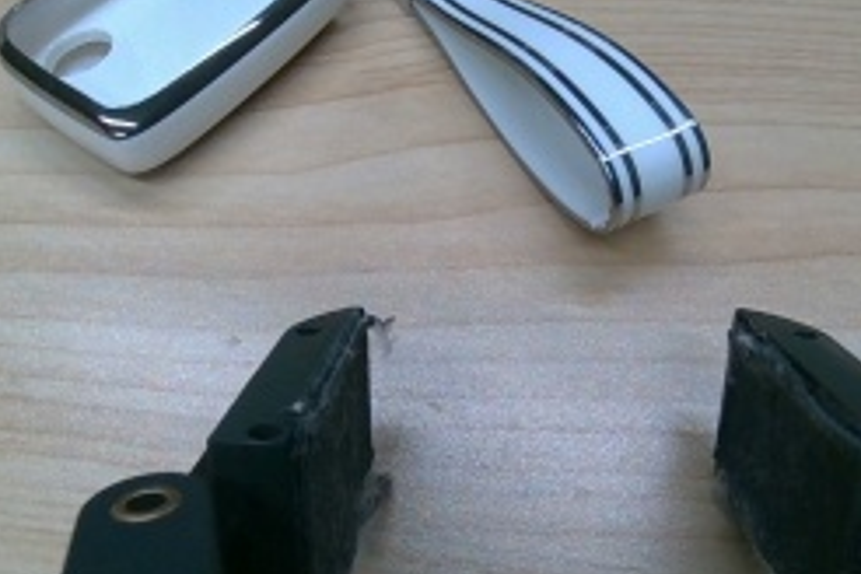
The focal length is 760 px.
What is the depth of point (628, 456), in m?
0.11
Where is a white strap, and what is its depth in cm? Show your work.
Position in the image: (568, 96)
Edge pixels: (504, 135), (610, 39)
Span in pixels = sqrt((610 - 504)^2 + (135 - 39)^2) = 143 px
Physical span: about 2.4 cm
Distance = focal length * physical span / span in pixels = 760 * 2.4 / 143 = 12.8 cm
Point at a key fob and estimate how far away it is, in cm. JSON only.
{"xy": [173, 36], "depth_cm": 13.2}
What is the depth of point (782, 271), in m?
0.12
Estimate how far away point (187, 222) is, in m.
0.13
